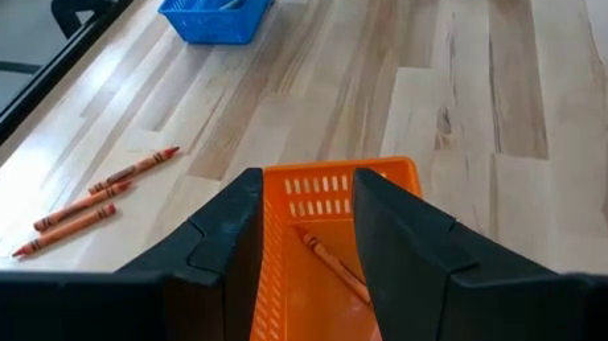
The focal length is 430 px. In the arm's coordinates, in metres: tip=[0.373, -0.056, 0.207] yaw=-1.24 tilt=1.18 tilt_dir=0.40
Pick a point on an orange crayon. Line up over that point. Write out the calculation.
Orange crayon: pixel (348, 278)
Spot straight below the gripper: below the image
Error right in the image ≈ 0.006 m
Error up in the image ≈ 0.077 m
Image right, in the arm's axes = (cos(yaw), sin(yaw)) = (cos(-1.24), sin(-1.24)) = (0.325, -0.946)
Image up, in the arm's axes = (-sin(yaw), cos(yaw)) = (0.946, 0.325)
Move = error right * image right + error up * image up = 0.006 * (0.325, -0.946) + 0.077 * (0.946, 0.325) = (0.075, 0.019) m
New position = tip + move = (0.373, -0.056) + (0.075, 0.019) = (0.448, -0.037) m
Distance to move = sqrt(0.075^2 + 0.019^2) = 0.077 m
Lined up already (within 0.02 m)? 0.077 >= 0.02, so no
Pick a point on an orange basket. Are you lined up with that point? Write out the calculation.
Orange basket: pixel (311, 312)
Spot straight below the gripper: below the image
Error right in the image ≈ -0.021 m
Error up in the image ≈ 0.057 m
Image right, in the arm's axes = (cos(yaw), sin(yaw)) = (cos(-1.24), sin(-1.24)) = (0.325, -0.946)
Image up, in the arm's axes = (-sin(yaw), cos(yaw)) = (0.946, 0.325)
Move = error right * image right + error up * image up = -0.021 * (0.325, -0.946) + 0.057 * (0.946, 0.325) = (0.047, 0.038) m
New position = tip + move = (0.373, -0.056) + (0.047, 0.038) = (0.420, -0.018) m
Distance to move = sqrt(0.047^2 + 0.038^2) = 0.060 m
Lined up (within 0.02 m)? 0.060 >= 0.02, so no
